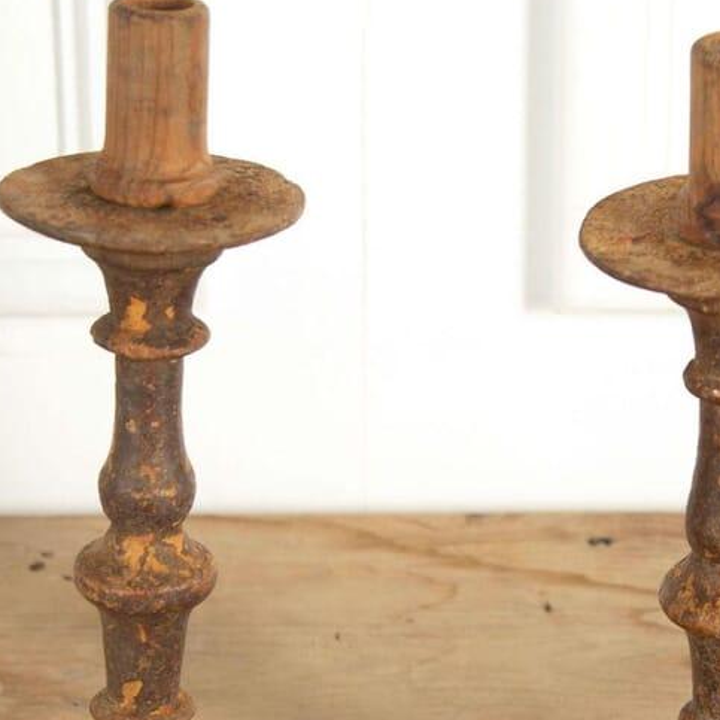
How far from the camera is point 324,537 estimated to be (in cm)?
120

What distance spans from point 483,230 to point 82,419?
0.23 meters

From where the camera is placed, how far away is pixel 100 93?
1165 mm

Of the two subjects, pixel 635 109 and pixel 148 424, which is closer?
pixel 148 424

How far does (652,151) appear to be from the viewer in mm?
1177

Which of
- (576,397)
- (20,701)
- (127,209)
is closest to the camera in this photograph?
(127,209)

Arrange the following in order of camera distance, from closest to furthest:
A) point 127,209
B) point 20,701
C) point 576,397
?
point 127,209
point 20,701
point 576,397

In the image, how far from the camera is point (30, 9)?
1165 mm

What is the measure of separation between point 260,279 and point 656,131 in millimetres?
213

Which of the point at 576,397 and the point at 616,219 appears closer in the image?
the point at 616,219

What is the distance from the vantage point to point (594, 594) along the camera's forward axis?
113 centimetres

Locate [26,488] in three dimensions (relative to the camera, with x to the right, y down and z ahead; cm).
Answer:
(-17, 7, 123)

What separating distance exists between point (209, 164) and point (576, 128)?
45cm

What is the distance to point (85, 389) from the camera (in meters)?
1.22

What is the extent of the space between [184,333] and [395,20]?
0.44m

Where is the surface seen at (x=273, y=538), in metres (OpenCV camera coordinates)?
(-0.04, 0.09, 1.20)

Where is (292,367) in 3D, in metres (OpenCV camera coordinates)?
(-0.03, 0.00, 1.22)

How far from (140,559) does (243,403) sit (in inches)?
17.6

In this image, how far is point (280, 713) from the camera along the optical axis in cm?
101

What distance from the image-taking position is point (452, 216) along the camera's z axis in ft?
3.92

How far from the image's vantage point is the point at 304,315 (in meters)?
1.21

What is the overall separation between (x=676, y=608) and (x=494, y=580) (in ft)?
1.15

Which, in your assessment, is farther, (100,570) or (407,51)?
(407,51)
